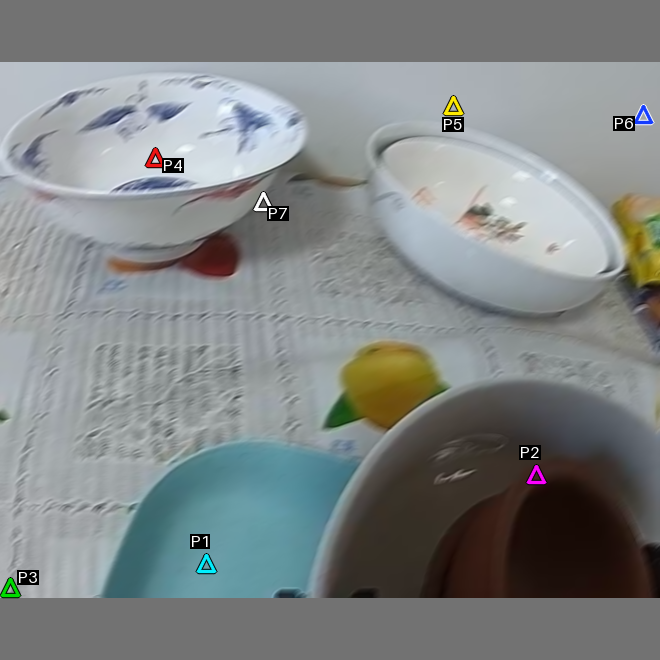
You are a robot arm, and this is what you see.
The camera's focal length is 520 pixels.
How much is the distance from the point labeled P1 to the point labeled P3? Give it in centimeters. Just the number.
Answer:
8.6
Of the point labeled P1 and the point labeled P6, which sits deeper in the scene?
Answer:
point labeled P6
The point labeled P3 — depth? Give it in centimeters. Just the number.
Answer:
16.4
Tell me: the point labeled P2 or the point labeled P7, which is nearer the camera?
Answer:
point labeled P2
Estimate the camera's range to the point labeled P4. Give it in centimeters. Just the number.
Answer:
35.6
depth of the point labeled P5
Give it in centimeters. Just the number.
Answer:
41.4
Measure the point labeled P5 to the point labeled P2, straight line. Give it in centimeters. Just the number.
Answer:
39.3
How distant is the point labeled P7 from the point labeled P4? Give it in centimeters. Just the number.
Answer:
8.8
